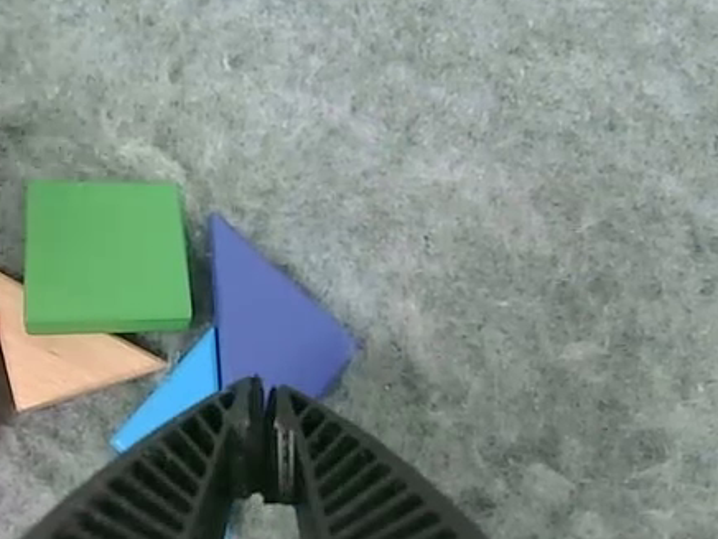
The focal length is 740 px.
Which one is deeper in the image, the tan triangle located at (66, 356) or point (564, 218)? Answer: point (564, 218)
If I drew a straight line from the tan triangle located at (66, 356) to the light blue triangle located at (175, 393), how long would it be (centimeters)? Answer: 2.5 cm
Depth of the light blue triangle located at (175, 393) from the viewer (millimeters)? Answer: 164 mm
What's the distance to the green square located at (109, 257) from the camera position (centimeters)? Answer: 16.4 cm
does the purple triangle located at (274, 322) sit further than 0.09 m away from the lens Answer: yes
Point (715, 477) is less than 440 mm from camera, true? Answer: yes
